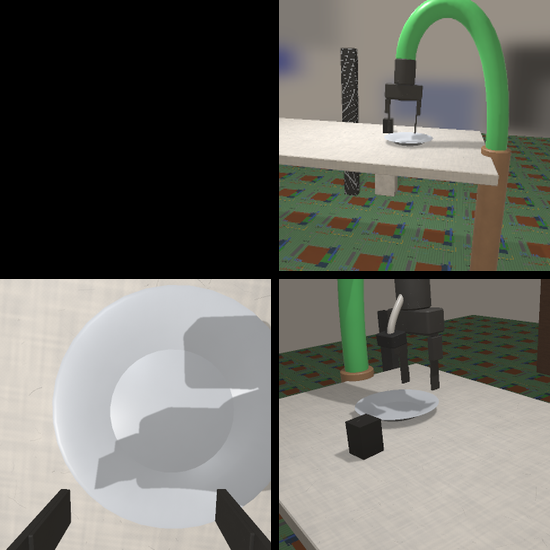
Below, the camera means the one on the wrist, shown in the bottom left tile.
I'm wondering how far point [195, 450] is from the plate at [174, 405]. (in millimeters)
Around 40 millimeters.
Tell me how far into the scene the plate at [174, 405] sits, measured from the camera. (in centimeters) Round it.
Around 14 centimeters.
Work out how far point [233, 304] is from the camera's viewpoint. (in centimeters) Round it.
Around 11 centimeters.
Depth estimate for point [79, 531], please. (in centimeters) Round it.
Around 16 centimeters.
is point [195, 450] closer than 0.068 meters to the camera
No.
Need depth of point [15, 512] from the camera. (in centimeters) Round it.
Around 16 centimeters.
